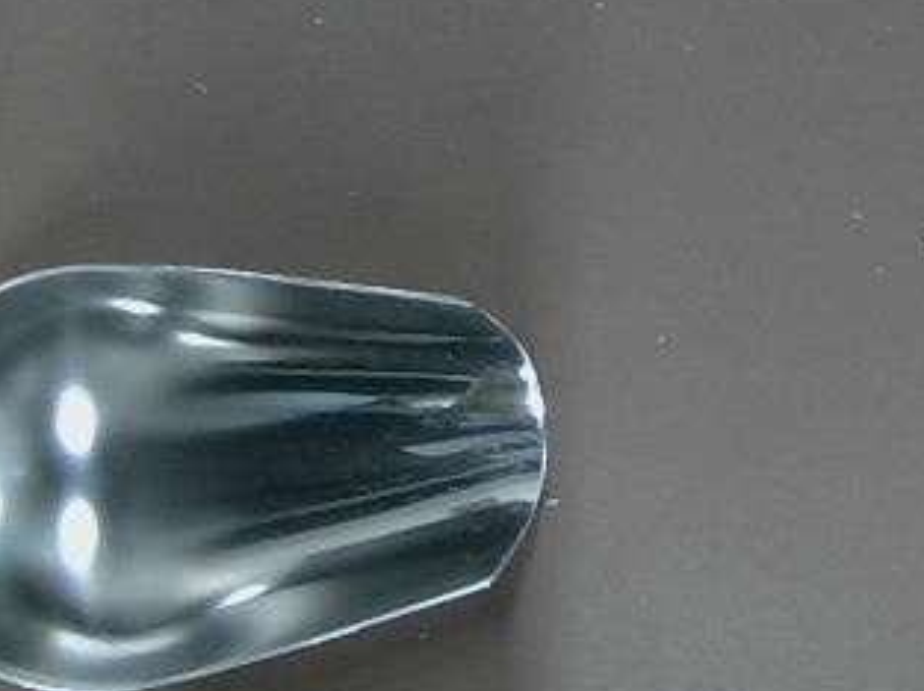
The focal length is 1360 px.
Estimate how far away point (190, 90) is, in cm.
33.9
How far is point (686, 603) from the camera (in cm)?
34.1
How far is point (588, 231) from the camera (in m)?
0.336
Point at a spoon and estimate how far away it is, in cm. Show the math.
Pixel: (140, 473)
Endpoints: (128, 267), (128, 689)
Apparent span = 689 - 267 = 422 px
Real span ≈ 9.6 cm
Distance from the camera = focal length · real span / apparent span = 1360 · 9.6 / 422 = 30.9 cm
